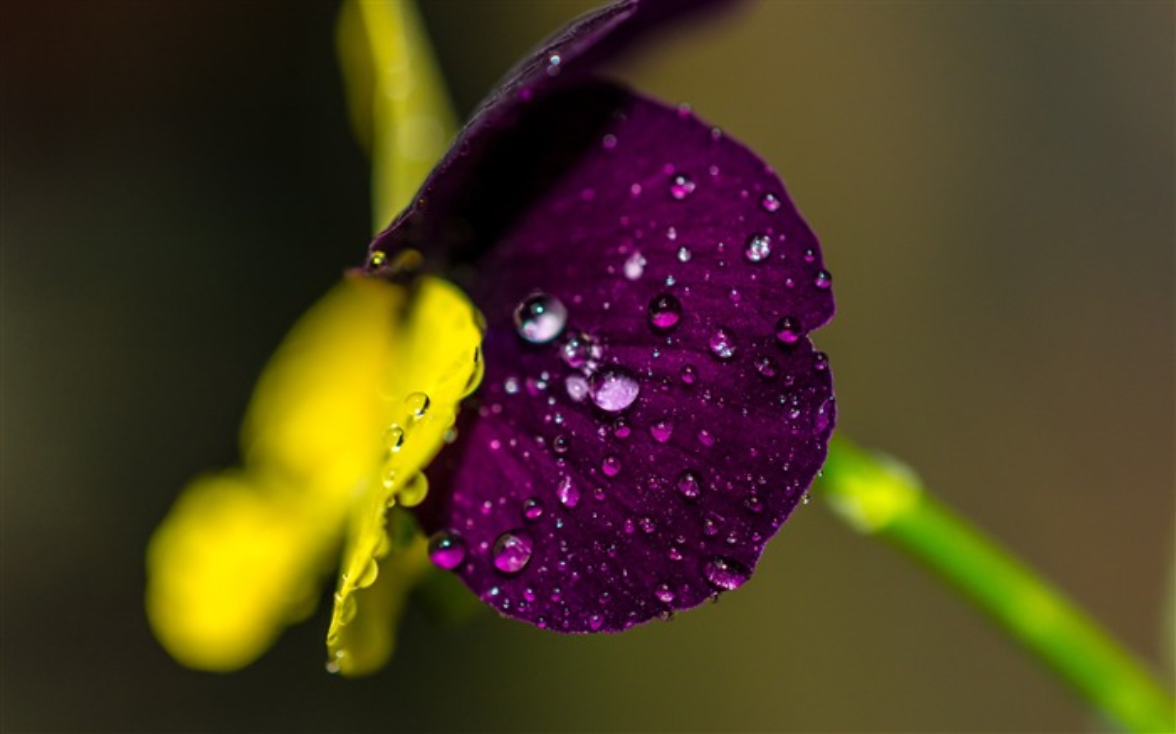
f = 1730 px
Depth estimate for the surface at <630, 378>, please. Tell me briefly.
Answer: Roughly 4.8 cm.
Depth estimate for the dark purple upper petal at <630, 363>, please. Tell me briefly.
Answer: Roughly 4.8 cm.
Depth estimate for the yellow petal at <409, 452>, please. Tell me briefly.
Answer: Roughly 4.7 cm.
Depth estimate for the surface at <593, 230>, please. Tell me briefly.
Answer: Roughly 5.1 cm.
